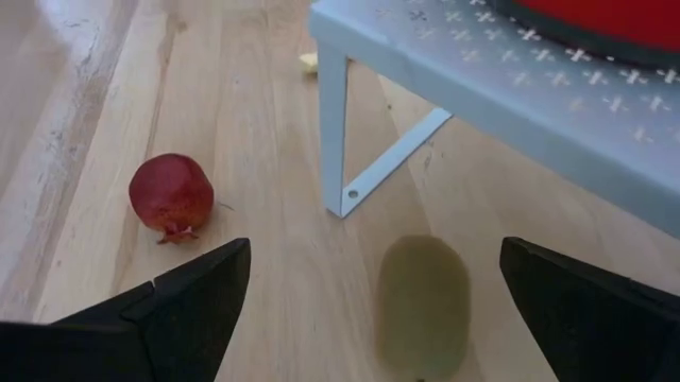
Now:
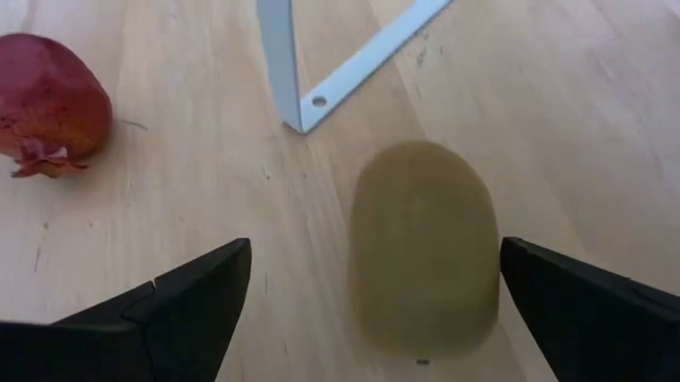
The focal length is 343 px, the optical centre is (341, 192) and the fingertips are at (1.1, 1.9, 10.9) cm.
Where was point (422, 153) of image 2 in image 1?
[425, 244]
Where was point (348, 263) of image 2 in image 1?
[371, 314]
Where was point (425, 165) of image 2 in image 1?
[423, 253]
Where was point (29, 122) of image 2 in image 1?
[174, 211]
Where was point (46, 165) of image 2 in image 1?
[175, 236]
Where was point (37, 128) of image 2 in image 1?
[178, 215]
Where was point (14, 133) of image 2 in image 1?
[164, 218]
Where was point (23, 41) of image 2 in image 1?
[174, 160]
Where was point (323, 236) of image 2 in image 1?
[354, 294]
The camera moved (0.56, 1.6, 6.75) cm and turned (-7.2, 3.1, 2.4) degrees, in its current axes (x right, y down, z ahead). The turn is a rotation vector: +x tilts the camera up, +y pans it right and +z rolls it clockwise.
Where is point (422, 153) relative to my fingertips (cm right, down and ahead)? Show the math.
In image 1: (425, 244)
Lens distortion: small
Corrected for the turn = (425, 244) rotated by (7.2, -3.1, -2.4) degrees = (406, 197)
Disparity in y = 197 − 153 = 44 px
Pixels from centre = 197 − 192 = 5 px
Depth = (focal length × move down − pixels from centre × move ahead) ÷ disparity = (343 × 1.6 − 5 × 6.75) ÷ 44 = (548.8 − 33.75) ÷ 44 = 515.05 ÷ 44 = 11.7 cm
Right of the camera = (x − centre x) × depth ÷ focal length = (422 − 341) × 11.7 ÷ 343 = 2.8 cm
Down from the camera = (y − centre y) × depth ÷ focal length = (153 − 192) × 11.7 ÷ 343 = -1.3 cm
From the fingertips = (right, down, depth) − fingertips = (2.8, -1.3, 11.7) − (1.1, 1.9, 10.9) = (1.7, -3.2, 0.8) cm
Would the fingertips close on that exact spot? no
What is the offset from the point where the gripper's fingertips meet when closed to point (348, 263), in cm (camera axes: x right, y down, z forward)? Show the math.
In image 1: (371, 314)
Lens distortion: small
Corrected for the turn = (371, 314) rotated by (7.2, -3.1, -2.4) degrees = (356, 266)
Disparity in x = 356 − 348 = 8 px, too small to triangulate
Estimated depth ≈ 13.3 cm
Right of the camera = (x − centre x) × depth ÷ focal length = (348 − 341) × 13.3 ÷ 343 = 0.3 cm
Down from the camera = (y − centre y) × depth ÷ focal length = (263 − 192) × 13.3 ÷ 343 = 2.8 cm
From the fingertips = (right, down, depth) − fingertips = (0.3, 2.8, 13.3) − (1.1, 1.9, 10.9) = (-0.8, 0.9, 2.4) cm
Would the fingertips close on that exact spot? no
